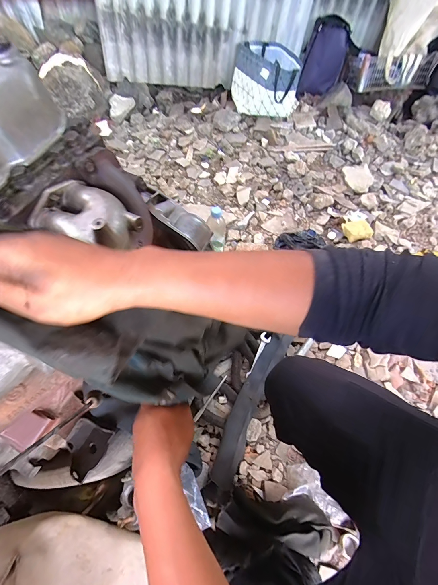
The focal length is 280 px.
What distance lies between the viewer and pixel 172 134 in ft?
4.738

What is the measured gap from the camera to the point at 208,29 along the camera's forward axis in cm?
134.8

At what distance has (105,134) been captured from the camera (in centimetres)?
145.1

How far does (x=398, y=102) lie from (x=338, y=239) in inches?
41.64

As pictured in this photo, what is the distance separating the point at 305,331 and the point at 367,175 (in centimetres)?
124.7

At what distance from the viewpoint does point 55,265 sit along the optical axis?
0.197 m

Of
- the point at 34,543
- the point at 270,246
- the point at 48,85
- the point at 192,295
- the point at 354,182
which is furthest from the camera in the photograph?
the point at 48,85

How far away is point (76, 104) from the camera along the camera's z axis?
1395 millimetres

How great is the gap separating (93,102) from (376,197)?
1.442 metres

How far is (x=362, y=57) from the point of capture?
136.4 centimetres

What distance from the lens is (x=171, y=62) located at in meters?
1.456

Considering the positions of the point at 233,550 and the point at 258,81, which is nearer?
the point at 233,550

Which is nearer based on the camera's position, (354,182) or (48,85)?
(354,182)

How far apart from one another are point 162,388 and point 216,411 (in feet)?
1.537

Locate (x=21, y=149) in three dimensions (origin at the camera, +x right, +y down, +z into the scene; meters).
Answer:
(-0.260, -0.188, 0.364)

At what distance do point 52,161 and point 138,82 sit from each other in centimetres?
148.9

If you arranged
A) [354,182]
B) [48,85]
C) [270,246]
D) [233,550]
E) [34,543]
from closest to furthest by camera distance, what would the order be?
[34,543] → [233,550] → [270,246] → [354,182] → [48,85]

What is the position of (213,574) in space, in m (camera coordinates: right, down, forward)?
(-0.005, 0.222, 0.219)

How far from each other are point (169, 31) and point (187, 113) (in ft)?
1.123

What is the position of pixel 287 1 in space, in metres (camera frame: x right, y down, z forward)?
(0.308, -1.314, 1.251)

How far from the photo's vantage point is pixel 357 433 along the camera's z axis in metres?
0.384

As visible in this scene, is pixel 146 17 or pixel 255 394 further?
pixel 146 17

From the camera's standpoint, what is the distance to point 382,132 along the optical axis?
1.396 metres
